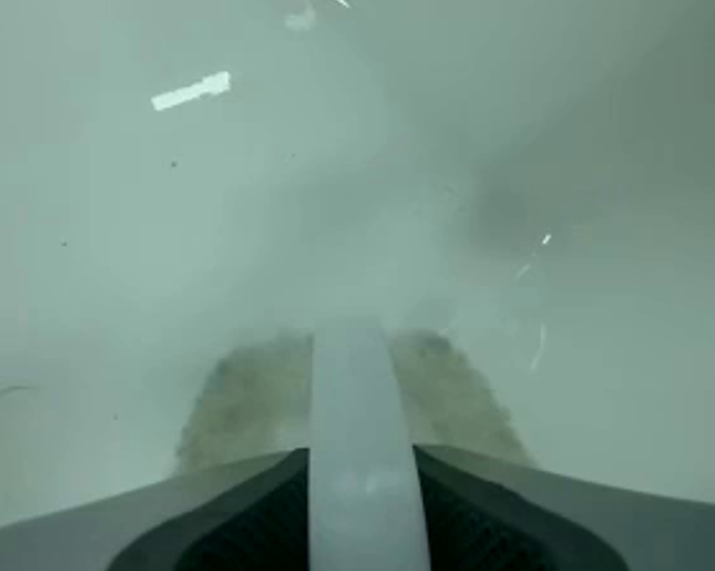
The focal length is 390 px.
distance camera the surface at (593,213)
Maybe 9.8 inches.
Give the range difference of the surface at (526,285) relative to the bathtub seen at (39,162).
It's 2.8 inches farther away.
Check if the surface at (108,96) is closer to camera than the surface at (16,149). Reply YES or NO.
NO
Who is nearer to the camera, the surface at (680,152) or the surface at (454,24)?
Looks like the surface at (680,152).
